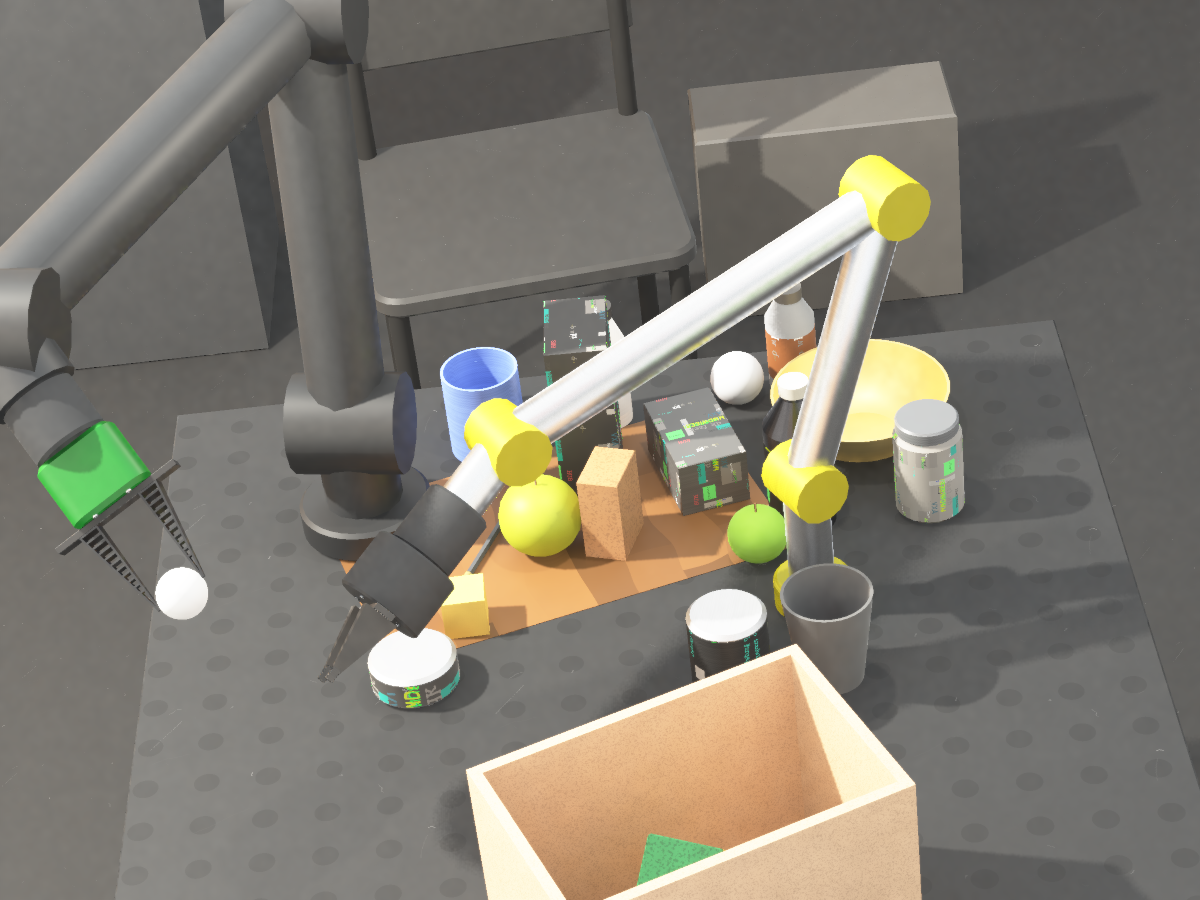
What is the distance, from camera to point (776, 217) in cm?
444.2

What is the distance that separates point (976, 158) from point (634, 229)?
1134mm

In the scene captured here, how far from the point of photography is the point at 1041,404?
3038mm

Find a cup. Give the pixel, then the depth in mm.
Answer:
[830,620], 2634 mm

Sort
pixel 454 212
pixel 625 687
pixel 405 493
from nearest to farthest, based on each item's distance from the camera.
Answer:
pixel 625 687 → pixel 405 493 → pixel 454 212

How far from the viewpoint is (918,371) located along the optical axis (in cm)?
303.7

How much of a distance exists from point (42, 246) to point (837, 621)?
78.1cm

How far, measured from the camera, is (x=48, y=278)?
2.411 m

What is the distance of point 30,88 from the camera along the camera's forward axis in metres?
4.324

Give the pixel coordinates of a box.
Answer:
(696, 451)

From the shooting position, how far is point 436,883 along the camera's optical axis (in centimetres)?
255.1

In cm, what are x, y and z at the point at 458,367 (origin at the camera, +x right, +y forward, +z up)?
(-14.9, 305.8, 8.7)

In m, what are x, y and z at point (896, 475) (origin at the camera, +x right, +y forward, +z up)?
(0.294, 2.882, -0.025)

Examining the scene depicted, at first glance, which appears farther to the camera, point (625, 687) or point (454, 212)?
point (454, 212)

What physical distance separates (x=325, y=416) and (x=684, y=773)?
63.3cm

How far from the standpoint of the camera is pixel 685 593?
2.844 metres

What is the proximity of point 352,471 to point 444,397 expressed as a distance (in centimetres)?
17.2

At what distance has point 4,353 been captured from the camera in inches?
93.46

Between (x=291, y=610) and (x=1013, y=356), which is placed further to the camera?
(x=1013, y=356)
